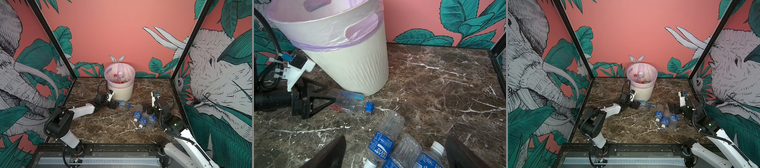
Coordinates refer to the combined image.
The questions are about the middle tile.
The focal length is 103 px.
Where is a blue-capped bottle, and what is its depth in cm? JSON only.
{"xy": [350, 103], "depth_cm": 39.1}
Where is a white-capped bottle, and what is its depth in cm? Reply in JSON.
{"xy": [429, 161], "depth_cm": 25.2}
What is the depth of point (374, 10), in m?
0.230
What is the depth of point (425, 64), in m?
0.498
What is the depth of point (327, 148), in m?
0.076
